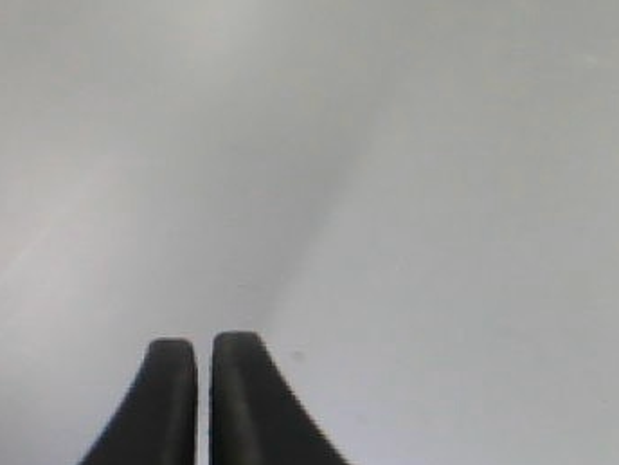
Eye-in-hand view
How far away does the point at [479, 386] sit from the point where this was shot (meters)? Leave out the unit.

1.25

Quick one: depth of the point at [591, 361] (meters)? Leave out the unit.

1.30

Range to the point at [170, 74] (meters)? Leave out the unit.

1.39

